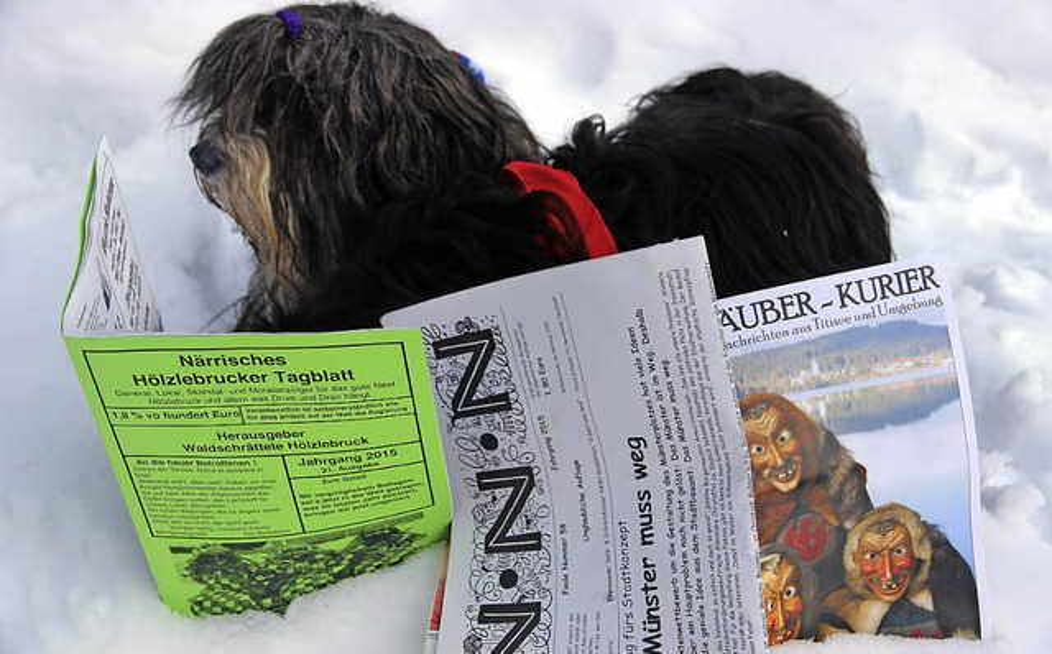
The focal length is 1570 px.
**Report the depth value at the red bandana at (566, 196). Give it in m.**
Looks like 1.015 metres.

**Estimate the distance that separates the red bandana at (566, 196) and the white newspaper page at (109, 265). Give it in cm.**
Around 29.1 centimetres, point to point.

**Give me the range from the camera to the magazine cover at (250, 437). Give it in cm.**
I'd say 87.6 centimetres.

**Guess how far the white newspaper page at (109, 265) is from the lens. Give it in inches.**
I'd say 35.8 inches.

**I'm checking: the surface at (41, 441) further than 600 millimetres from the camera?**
yes

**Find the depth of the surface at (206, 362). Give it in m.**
Somewhere near 0.848 metres.

